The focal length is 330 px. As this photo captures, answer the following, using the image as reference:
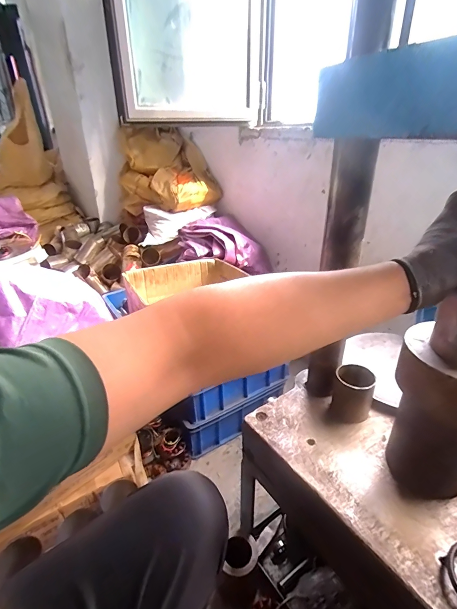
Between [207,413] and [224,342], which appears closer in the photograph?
[224,342]

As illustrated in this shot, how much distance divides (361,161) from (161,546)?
0.57 meters

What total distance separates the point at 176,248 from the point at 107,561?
1.29m

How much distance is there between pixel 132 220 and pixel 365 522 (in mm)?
1817

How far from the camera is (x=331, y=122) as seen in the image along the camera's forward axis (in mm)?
464

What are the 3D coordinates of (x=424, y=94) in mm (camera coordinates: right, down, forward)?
(195, -209, 333)

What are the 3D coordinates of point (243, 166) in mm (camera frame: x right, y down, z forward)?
(69, -629, 1522)

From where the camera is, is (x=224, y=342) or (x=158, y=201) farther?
(x=158, y=201)

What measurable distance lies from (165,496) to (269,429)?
0.755 feet

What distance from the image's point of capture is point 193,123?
140.1 centimetres

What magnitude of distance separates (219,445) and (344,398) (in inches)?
23.17

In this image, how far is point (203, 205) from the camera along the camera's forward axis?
1.68m

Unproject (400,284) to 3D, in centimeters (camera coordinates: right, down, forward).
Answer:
(17.7, -2.0, 34.4)

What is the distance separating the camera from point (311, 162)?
1233 mm

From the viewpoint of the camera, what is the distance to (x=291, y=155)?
4.242 ft

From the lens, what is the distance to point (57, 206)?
203.7 cm

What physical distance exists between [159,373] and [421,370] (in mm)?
358

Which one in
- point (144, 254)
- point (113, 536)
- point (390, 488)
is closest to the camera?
point (113, 536)

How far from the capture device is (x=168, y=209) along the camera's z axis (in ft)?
5.30

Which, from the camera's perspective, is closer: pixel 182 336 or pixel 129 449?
pixel 182 336

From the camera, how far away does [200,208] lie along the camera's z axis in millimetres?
1646

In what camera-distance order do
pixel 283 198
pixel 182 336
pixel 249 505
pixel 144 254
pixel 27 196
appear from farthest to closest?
pixel 27 196
pixel 144 254
pixel 283 198
pixel 249 505
pixel 182 336

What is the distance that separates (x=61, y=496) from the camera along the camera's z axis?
829mm
